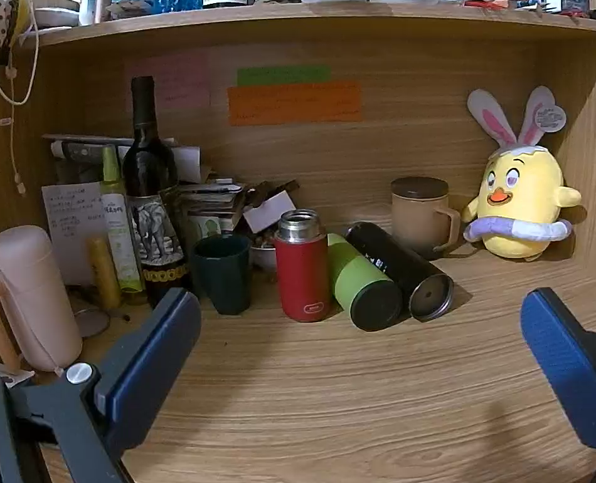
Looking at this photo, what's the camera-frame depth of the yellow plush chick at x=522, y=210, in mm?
Roughly 482 mm from the viewpoint.
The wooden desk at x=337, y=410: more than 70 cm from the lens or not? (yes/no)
no
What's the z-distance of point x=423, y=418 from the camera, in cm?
About 30.4 cm.
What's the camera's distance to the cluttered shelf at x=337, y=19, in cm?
Approximately 34.7 cm.
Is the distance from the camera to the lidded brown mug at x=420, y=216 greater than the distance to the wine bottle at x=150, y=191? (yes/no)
yes
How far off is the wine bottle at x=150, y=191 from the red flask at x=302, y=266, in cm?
Close to 19.7 cm.
